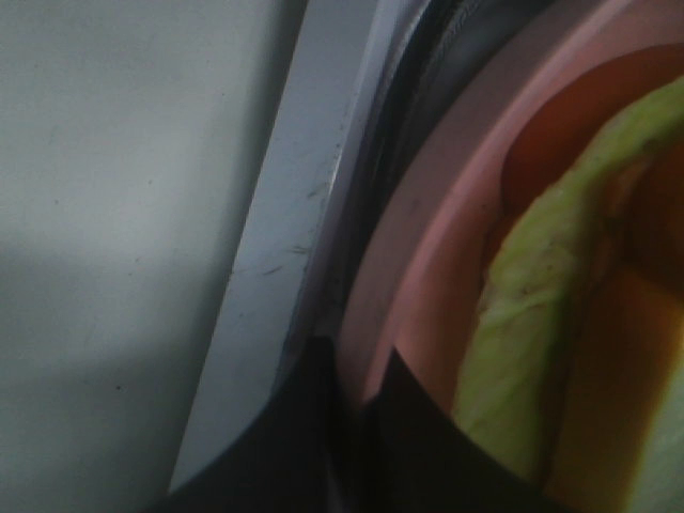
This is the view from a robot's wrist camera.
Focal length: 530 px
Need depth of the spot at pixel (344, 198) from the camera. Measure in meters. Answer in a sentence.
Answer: It's about 0.139 meters away.
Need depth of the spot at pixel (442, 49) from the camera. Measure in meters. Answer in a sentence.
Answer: It's about 0.143 meters away.
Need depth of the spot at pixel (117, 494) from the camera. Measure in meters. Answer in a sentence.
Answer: It's about 0.160 meters away.
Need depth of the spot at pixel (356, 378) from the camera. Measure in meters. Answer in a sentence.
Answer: It's about 0.093 meters away.
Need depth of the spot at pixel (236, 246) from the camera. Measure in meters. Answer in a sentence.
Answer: It's about 0.175 meters away.
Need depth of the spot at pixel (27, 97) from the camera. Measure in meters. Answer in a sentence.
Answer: It's about 0.132 meters away.
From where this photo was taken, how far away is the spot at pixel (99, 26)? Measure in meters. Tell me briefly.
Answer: Roughly 0.140 meters from the viewpoint.
